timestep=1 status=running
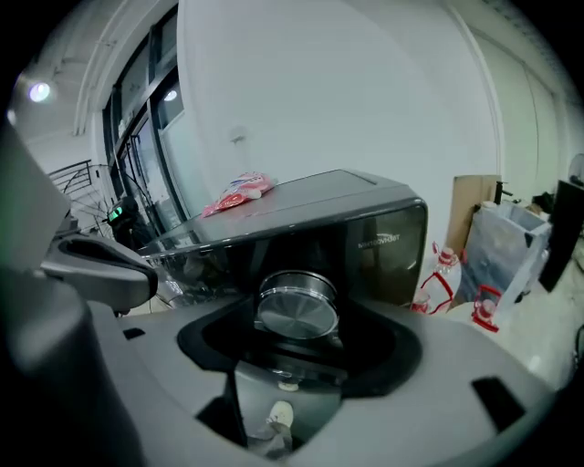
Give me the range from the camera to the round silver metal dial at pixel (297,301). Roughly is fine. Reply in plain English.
Somewhere near 8 cm.
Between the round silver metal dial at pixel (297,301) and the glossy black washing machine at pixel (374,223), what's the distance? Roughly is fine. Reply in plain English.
I get 7 cm.
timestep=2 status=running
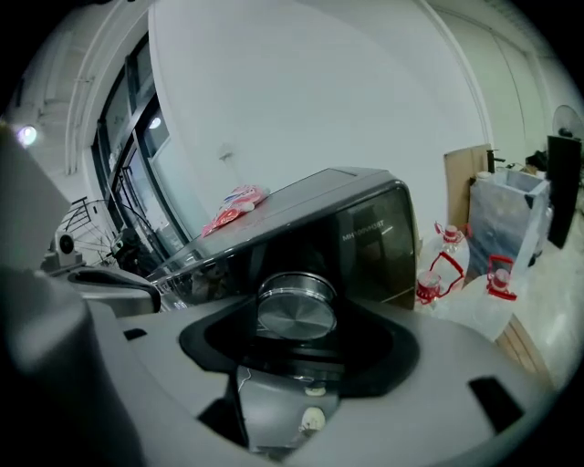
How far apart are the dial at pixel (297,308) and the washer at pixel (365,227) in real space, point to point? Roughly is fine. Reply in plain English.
roughly 7 cm
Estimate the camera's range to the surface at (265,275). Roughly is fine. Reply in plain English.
11 cm.
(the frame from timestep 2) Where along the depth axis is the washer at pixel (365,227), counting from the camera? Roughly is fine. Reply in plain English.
8 cm.
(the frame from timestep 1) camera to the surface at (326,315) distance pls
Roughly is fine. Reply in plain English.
The depth is 8 cm.
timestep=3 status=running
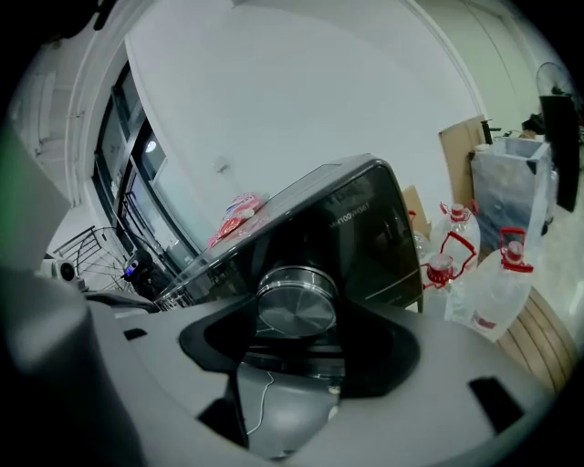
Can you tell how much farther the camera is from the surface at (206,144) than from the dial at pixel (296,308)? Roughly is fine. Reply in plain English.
Roughly 66 cm.
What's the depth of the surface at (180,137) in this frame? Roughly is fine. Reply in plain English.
The surface at (180,137) sits about 72 cm away.
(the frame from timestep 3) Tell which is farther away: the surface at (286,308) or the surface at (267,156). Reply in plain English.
I think the surface at (267,156).
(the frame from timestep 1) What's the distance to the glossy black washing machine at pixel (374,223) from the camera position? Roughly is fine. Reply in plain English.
That's 8 cm.
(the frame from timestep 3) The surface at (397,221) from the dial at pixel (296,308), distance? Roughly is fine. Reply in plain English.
Around 9 cm, point to point.
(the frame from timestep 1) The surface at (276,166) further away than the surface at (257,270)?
yep
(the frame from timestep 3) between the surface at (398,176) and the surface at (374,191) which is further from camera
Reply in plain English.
Farther: the surface at (398,176)
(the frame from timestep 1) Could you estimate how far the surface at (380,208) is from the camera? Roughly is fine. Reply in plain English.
The depth is 7 cm.
